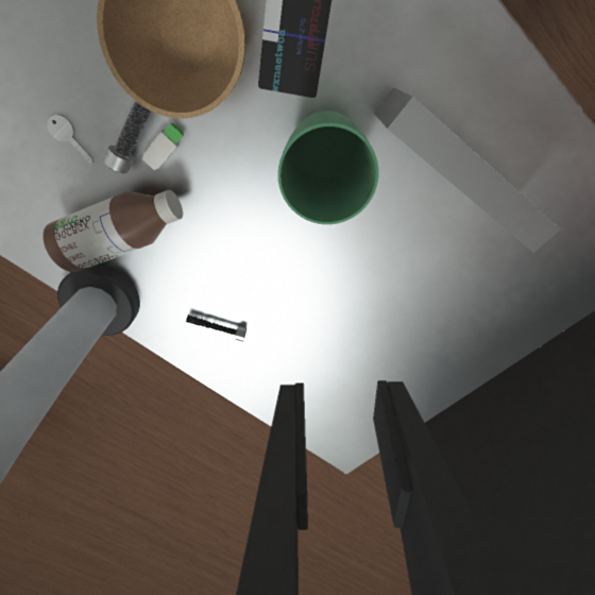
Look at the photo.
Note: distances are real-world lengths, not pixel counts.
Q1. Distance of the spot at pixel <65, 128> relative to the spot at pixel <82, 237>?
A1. roughly 0.107 m

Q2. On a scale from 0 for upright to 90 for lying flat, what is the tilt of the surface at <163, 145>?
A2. roughly 90 degrees

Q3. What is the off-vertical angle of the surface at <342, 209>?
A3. roughly 1 degree

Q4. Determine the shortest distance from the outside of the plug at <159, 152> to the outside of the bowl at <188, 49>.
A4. roughly 0.030 m

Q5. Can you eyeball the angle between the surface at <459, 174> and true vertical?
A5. roughly 90 degrees

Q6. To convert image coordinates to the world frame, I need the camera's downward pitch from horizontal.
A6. roughly 59 degrees

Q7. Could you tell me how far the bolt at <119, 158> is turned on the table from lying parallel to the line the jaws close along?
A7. roughly 54 degrees

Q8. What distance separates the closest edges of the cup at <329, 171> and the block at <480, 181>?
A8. roughly 0.016 m

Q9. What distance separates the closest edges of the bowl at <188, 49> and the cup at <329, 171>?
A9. roughly 0.057 m

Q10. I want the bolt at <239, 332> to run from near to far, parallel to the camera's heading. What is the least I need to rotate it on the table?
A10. roughly 76 degrees

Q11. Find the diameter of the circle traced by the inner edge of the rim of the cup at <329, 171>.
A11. roughly 0.070 m

